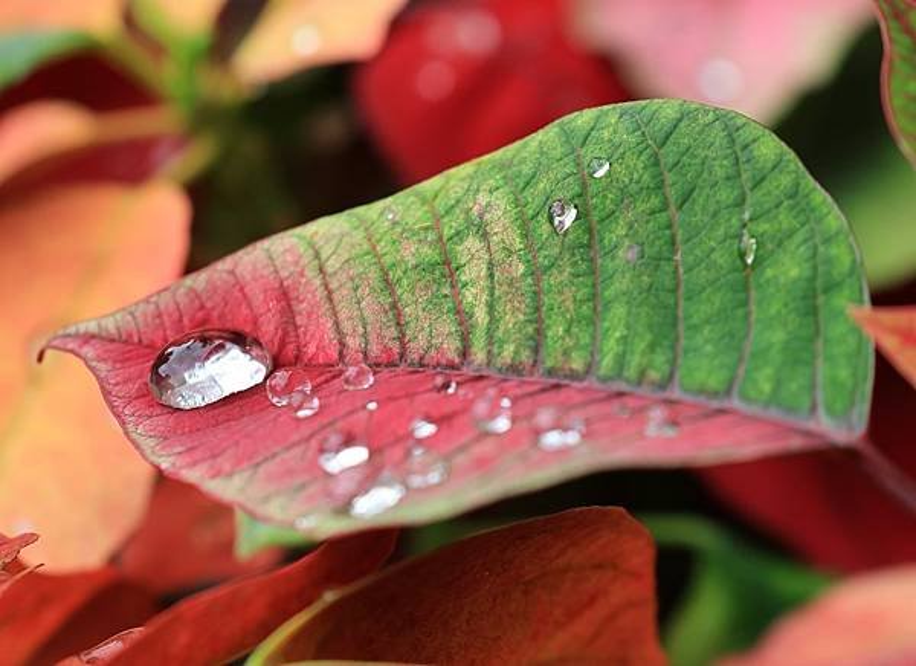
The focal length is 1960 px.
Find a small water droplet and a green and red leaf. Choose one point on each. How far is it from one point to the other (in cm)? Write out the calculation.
Small water droplet: at (206, 368), depth ≈ 19.6 cm
Green and red leaf: at (525, 321), depth ≈ 19.8 cm
Offset across the image ≈ 3.2 cm
Depth offset = 19.8 − 19.6 = 0.2 cm
Straight-line distance = √(offset across the image² + depth offset²) = √(3.2² + 0.2²) = 3.2 cm
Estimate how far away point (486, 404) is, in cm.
19.3
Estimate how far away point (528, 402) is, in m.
0.193
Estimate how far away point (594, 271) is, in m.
0.198
